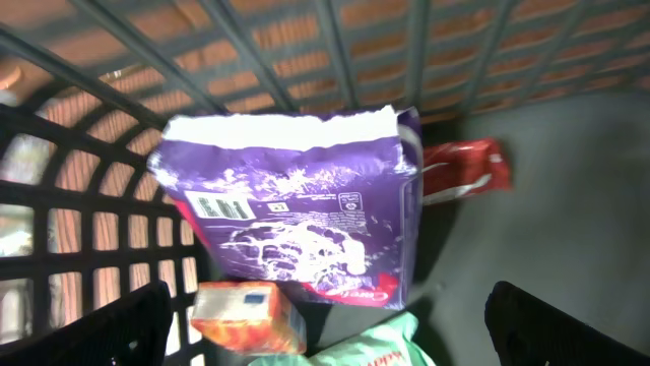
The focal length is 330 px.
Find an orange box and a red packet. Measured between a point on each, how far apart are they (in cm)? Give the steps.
Orange box: at (244, 315), depth ≈ 17.8 cm
Red packet: at (462, 170), depth ≈ 22.8 cm
Gap in the image plane ≈ 16.1 cm
Depth gap = 22.8 − 17.8 = 5.0 cm
Distance = √(gap in the image plane² + depth gap²) = √(16.1² + 5.0²) = 16.9 cm
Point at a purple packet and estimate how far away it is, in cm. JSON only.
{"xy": [304, 212], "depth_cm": 15.3}
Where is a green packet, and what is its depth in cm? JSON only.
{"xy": [371, 349], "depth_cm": 21.6}
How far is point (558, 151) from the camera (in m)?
0.233
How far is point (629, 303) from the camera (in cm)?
20.9
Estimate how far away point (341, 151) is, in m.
0.138
